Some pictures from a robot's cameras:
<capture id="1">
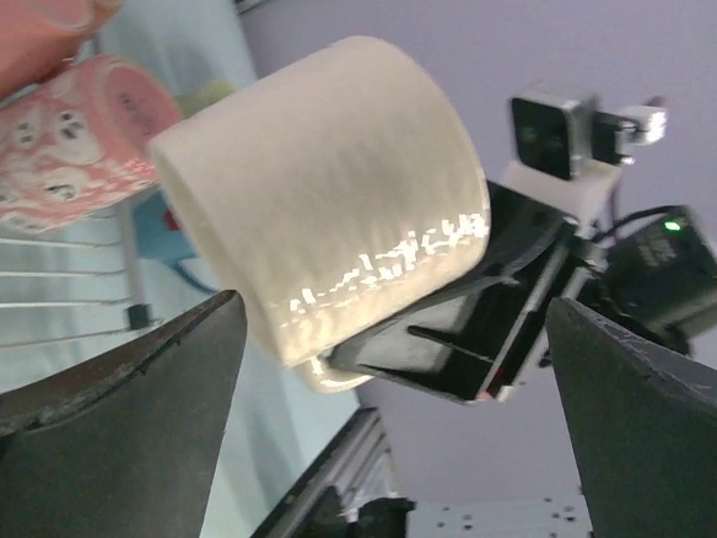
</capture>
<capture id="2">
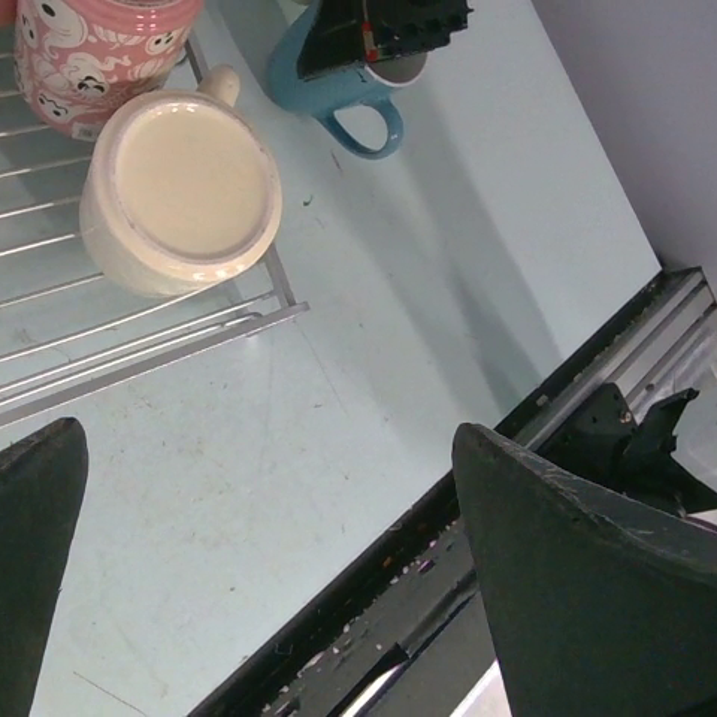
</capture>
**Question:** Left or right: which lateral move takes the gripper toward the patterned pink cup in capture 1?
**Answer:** left

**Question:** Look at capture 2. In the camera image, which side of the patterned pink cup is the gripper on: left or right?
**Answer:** right

